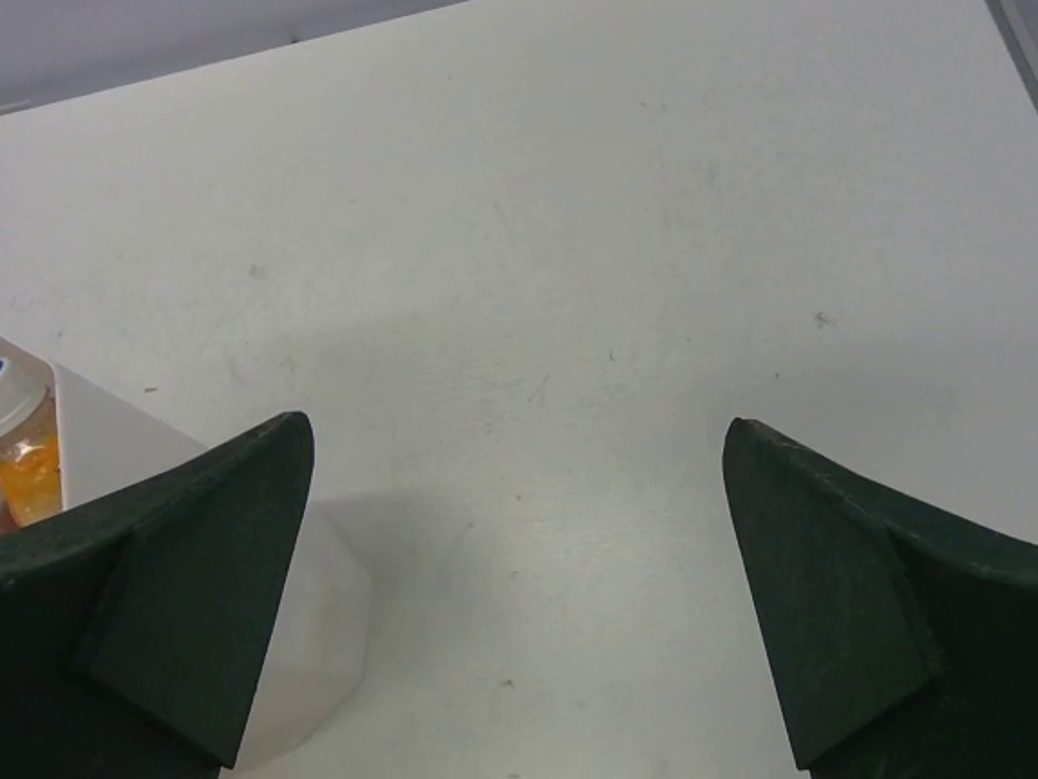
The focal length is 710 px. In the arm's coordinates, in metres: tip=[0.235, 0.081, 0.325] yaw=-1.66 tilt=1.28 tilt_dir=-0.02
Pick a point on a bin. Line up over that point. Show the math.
Bin: at (308, 646)
Going straight down, the gripper lands at: (643, 575)
Gap right in the picture ≈ -0.169 m
Gap up in the picture ≈ -0.041 m
Picture right, in the arm's axes = (cos(yaw), sin(yaw)) = (cos(-1.66), sin(-1.66)) = (-0.089, -0.996)
Picture up, in the arm's axes = (-sin(yaw), cos(yaw)) = (0.996, -0.089)
Move = gap right × picture right + gap up × picture up = -0.169 × (-0.089, -0.996) + (-0.041) × (0.996, -0.089) = (-0.026, 0.172) m
Target = tip + move = (0.235, 0.081) + (-0.026, 0.172) = (0.209, 0.253) m
Distance to move = √((-0.026)² + 0.172²) = 0.174 m
Lined up before moving (within 0.02 m)? 0.174 ≥ 0.02, so no
